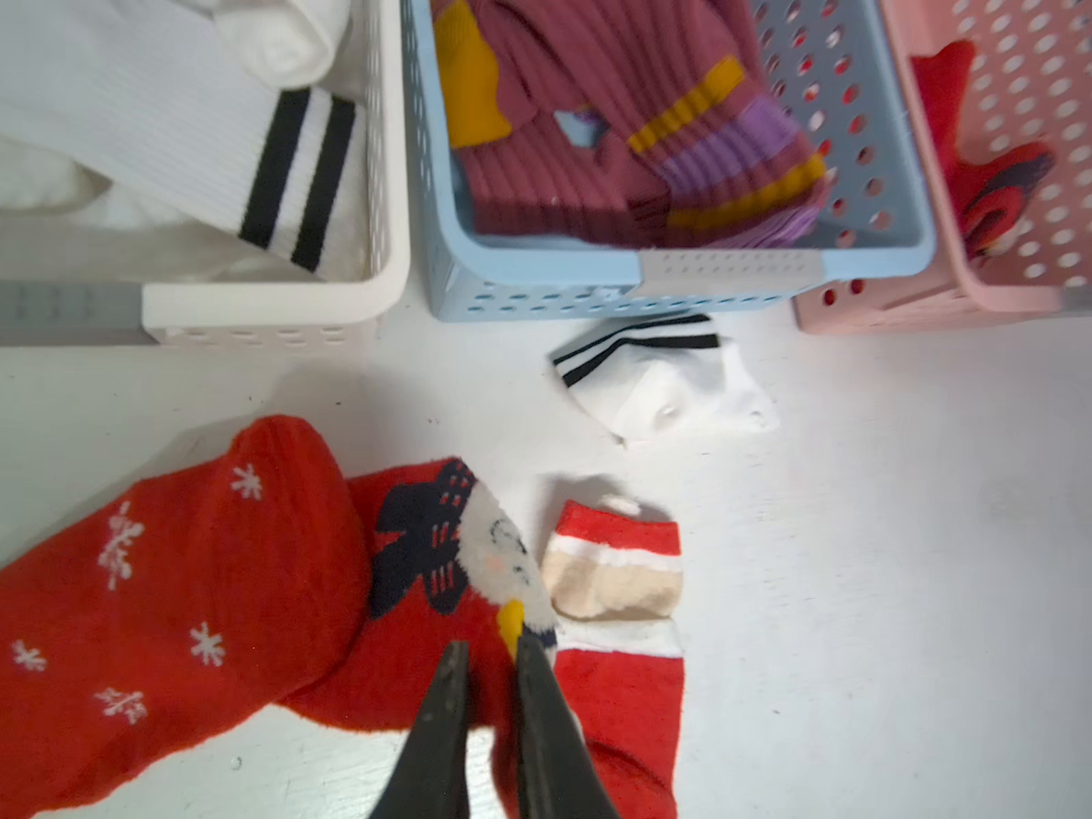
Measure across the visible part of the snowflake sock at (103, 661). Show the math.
Actual size ≈ 7.9 cm
Edge pixels: (41, 545), (156, 758)
Size in pixels = √((156 − 41)² + (758 − 545)²) = 242 px
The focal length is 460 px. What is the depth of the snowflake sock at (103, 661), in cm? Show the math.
Distance = focal length × actual size ÷ size in pixels = 460 × 7.9 ÷ 242 = 15.0 cm
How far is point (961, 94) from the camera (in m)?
0.273
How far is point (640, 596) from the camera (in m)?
0.214
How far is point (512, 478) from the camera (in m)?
0.215
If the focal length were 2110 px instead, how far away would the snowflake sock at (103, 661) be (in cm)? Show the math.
Distance = focal length × actual size ÷ size in pixels = 2110 × 7.9 ÷ 242 = 68.9 cm
